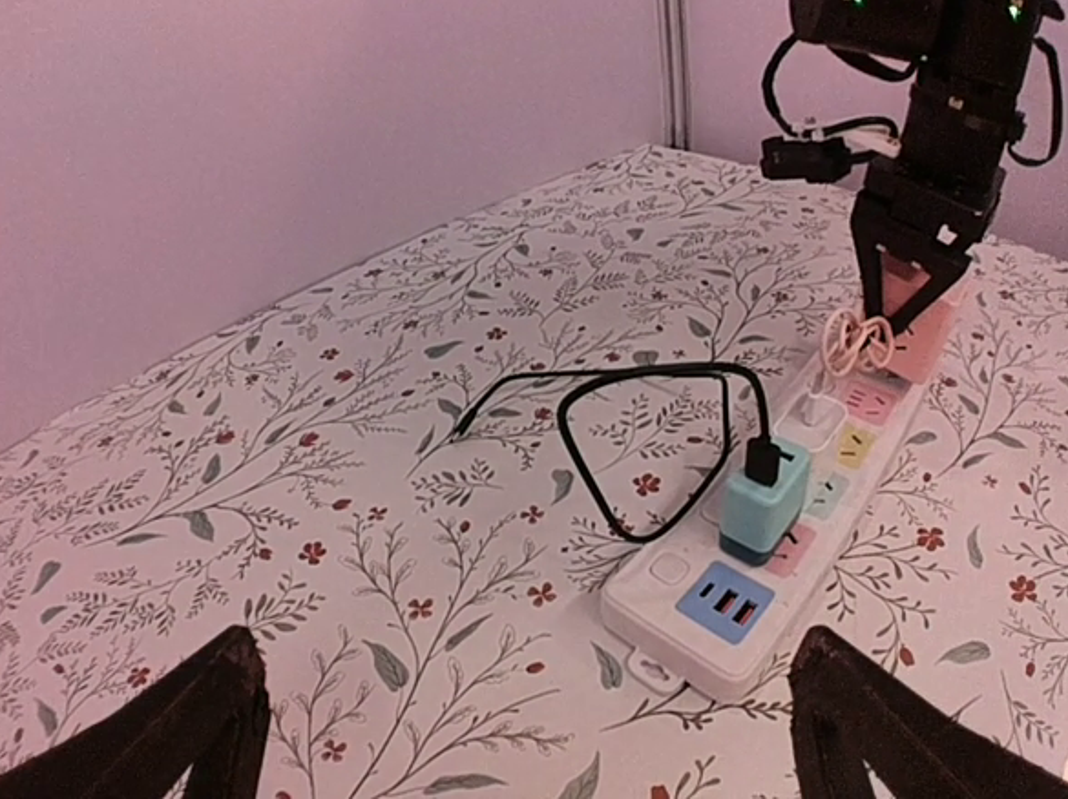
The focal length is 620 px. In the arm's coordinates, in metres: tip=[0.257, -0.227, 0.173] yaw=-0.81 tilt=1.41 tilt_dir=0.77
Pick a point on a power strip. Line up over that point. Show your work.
Power strip: at (703, 617)
Spot straight below the gripper: below the image
Offset right in the image ≈ 0.062 m
Offset up in the image ≈ 0.090 m
Image right, in the arm's axes = (cos(yaw), sin(yaw)) = (cos(-0.81), sin(-0.81)) = (0.689, -0.724)
Image up, in the arm's axes = (-sin(yaw), cos(yaw)) = (0.724, 0.689)
Move = offset right × image right + offset up × image up = 0.062 × (0.689, -0.724) + 0.090 × (0.724, 0.689) = (0.108, 0.017) m
Goal = tip + move = (0.257, -0.227) + (0.108, 0.017) = (0.365, -0.210) m
Distance to move = √(0.108² + 0.017²) = 0.109 m
Lined up already (within 0.02 m)? 0.109 ≥ 0.02, so no
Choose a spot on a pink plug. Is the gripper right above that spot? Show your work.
Pink plug: at (922, 342)
Spot straight below the gripper: below the image
Offset right in the image ≈ 0.214 m
Offset up in the image ≈ 0.203 m
Image right, in the arm's axes = (cos(yaw), sin(yaw)) = (cos(-0.81), sin(-0.81)) = (0.689, -0.724)
Image up, in the arm's axes = (-sin(yaw), cos(yaw)) = (0.724, 0.689)
Move = offset right × image right + offset up × image up = 0.214 × (0.689, -0.724) + 0.203 × (0.724, 0.689) = (0.294, -0.015) m
Goal = tip + move = (0.257, -0.227) + (0.294, -0.015) = (0.551, -0.242) m
Distance to move = √(0.294² + (-0.015)²) = 0.294 m
Lined up (within 0.02 m)? 0.294 ≥ 0.02, so no
